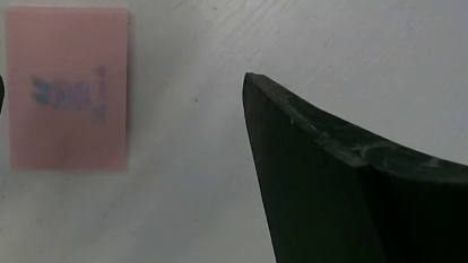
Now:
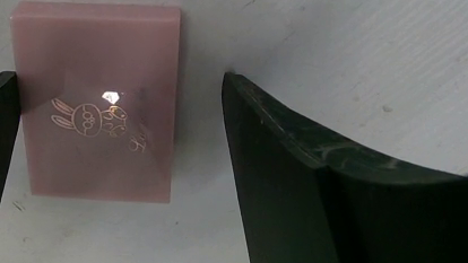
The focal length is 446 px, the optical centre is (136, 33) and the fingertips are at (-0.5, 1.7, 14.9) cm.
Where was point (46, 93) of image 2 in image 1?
[29, 77]
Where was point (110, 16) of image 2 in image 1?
[79, 13]
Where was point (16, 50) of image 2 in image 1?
[7, 44]
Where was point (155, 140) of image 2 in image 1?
[112, 111]
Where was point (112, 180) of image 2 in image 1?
[79, 150]
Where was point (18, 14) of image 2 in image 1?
[10, 15]
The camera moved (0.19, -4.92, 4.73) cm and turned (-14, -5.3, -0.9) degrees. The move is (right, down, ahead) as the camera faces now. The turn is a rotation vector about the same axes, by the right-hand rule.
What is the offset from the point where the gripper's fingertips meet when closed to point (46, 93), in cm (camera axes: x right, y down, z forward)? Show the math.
Match in image 1: (29, 77)
Lens distortion: small
With the camera's turn undone = (29, 77) rotated by (14, 5.3, 0.9) degrees = (72, -34)
Disparity in y = -34 − 93 = -127 px
Pixels from centre = -34 − 33 = -67 px
Depth = (focal length × move down − pixels from centre × move ahead) ÷ disparity = (446 × (-4.92) − (-67) × 4.73) ÷ (-127) = (-2194.32 − (-316.91)) ÷ (-127) = -1877.41 ÷ (-127) = 14.8 cm
Right of the camera = (x − centre x) × depth ÷ focal length = (46 − 136) × 14.8 ÷ 446 = -3.0 cm
Down from the camera = (y − centre y) × depth ÷ focal length = (93 − 33) × 14.8 ÷ 446 = 2.0 cm
From the fingertips = (right, down, depth) − fingertips = (-3.0, 2.0, 14.8) − (-0.5, 1.7, 14.9) = (-2.5, 0.3, -0.1) cm
Would closing now pinch that exact spot? maybe
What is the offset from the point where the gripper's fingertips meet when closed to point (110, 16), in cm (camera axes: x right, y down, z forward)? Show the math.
Match in image 1: (79, 13)
Lens distortion: small
With the camera's turn undone = (79, 13) rotated by (14, 5.3, 0.9) degrees = (120, -100)
Disparity in y = -100 − 16 = -116 px
Pixels from centre = -100 − 33 = -133 px
Depth = (focal length × move down − pixels from centre × move ahead) ÷ disparity = (446 × (-4.92) − (-133) × 4.73) ÷ (-116) = (-2194.32 − (-629.09)) ÷ (-116) = -1565.23 ÷ (-116) = 13.5 cm
Right of the camera = (x − centre x) × depth ÷ focal length = (110 − 136) × 13.5 ÷ 446 = -0.8 cm
Down from the camera = (y − centre y) × depth ÷ focal length = (16 − 33) × 13.5 ÷ 446 = -0.5 cm
From the fingertips = (right, down, depth) − fingertips = (-0.8, -0.5, 13.5) − (-0.5, 1.7, 14.9) = (-0.3, -2.2, -1.4) cm
Would closing now pinch that exact spot? no
